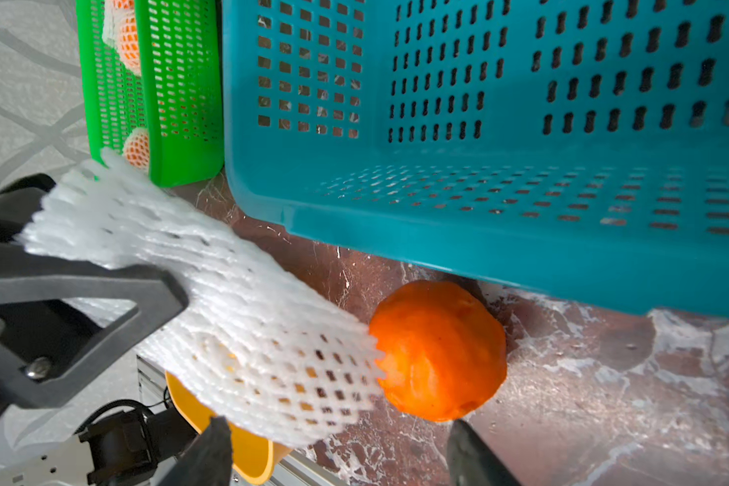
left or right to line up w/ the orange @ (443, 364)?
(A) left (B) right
B
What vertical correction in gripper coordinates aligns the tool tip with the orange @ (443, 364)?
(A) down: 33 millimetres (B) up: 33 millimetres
A
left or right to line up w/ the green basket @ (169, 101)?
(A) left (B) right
A
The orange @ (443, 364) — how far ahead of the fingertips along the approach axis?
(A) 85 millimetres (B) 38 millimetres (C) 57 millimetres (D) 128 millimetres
C
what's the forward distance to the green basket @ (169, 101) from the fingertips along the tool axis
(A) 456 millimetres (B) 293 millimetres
B
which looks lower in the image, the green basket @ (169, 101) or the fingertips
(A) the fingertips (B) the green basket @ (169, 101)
A
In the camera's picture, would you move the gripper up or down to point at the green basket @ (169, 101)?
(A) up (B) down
A
